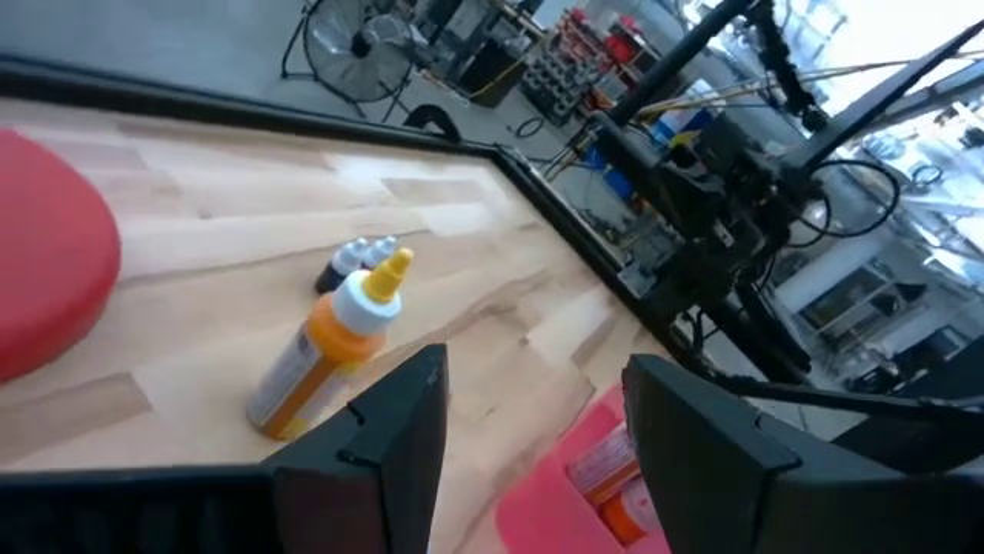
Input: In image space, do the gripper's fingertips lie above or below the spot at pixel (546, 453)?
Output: above
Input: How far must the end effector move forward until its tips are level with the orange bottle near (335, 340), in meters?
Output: 0.101 meters
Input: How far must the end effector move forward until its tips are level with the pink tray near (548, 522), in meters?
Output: 0.128 meters
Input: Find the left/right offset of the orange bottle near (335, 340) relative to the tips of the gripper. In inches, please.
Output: 3.2 inches to the left
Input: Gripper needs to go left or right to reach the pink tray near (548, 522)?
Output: right
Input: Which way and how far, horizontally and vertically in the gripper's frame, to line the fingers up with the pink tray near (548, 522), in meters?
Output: 0.020 meters to the right, 0.176 meters down
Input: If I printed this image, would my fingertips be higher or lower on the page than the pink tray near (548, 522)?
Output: higher
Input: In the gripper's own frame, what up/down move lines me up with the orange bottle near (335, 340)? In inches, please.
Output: 1.7 inches down
